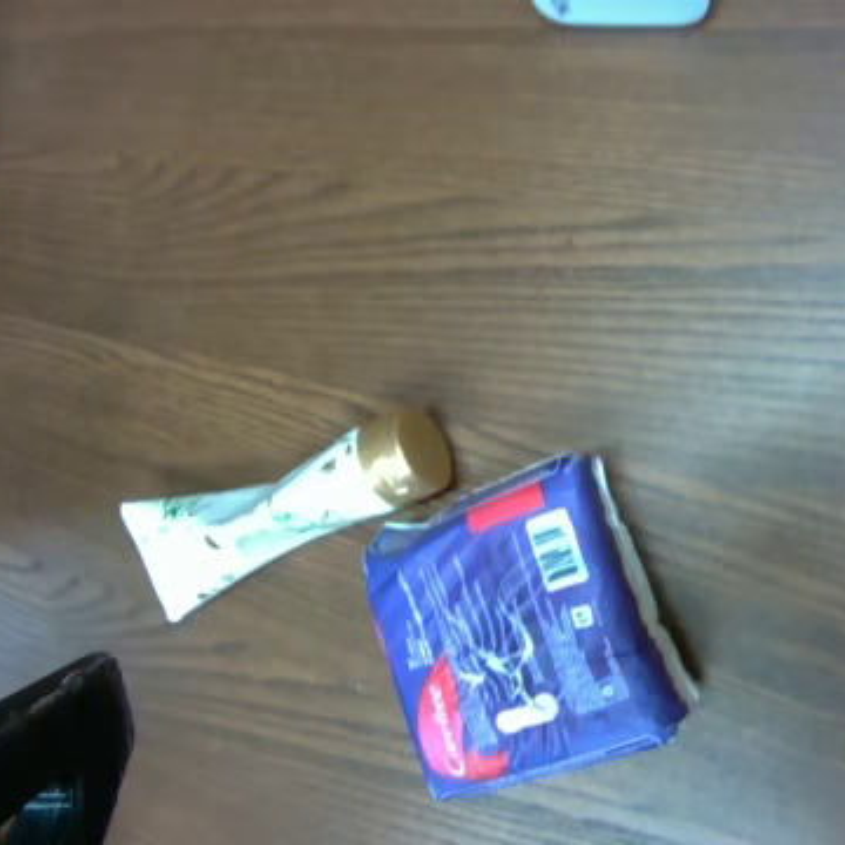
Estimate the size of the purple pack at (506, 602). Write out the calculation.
Actual size: about 12.6 cm
Edge pixels: (465, 499), (574, 769)
Size in the image = sqrt((574 - 465)^2 + (769 - 499)^2) = 291 px
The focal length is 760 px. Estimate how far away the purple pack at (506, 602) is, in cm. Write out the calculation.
Depth = focal length * actual size / size in the image = 760 * 12.6 / 291 = 32.9 cm
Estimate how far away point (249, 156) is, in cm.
47.2
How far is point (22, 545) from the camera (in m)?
0.536
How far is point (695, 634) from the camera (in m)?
0.363
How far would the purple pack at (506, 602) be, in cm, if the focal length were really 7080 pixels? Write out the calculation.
Depth = focal length * actual size / size in the image = 7080 * 12.6 / 291 = 306.6 cm
